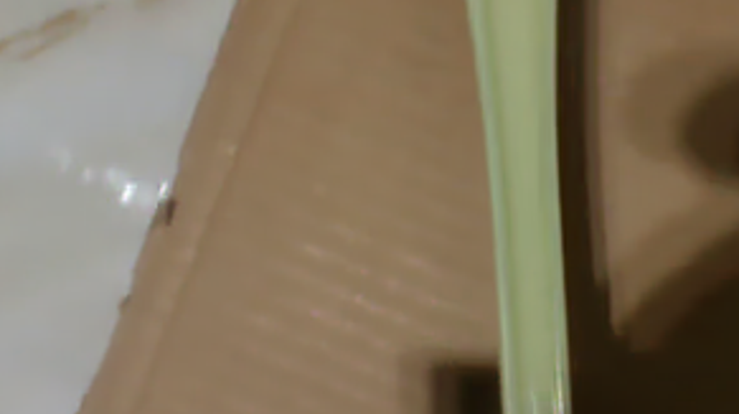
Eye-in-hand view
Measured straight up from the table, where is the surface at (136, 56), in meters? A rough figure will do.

0.00

